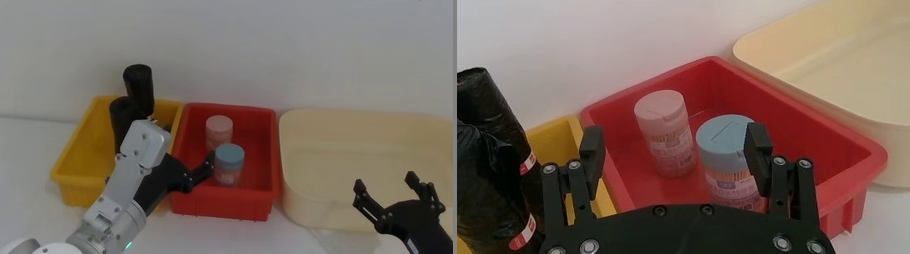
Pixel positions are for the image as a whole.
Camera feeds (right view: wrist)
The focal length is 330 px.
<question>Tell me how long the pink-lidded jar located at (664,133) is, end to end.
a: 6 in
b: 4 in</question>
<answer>b: 4 in</answer>
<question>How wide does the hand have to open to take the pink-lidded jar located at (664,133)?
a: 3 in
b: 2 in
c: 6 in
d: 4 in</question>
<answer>b: 2 in</answer>
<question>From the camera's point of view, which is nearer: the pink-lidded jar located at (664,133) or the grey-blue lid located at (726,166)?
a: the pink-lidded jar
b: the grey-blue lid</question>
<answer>b: the grey-blue lid</answer>
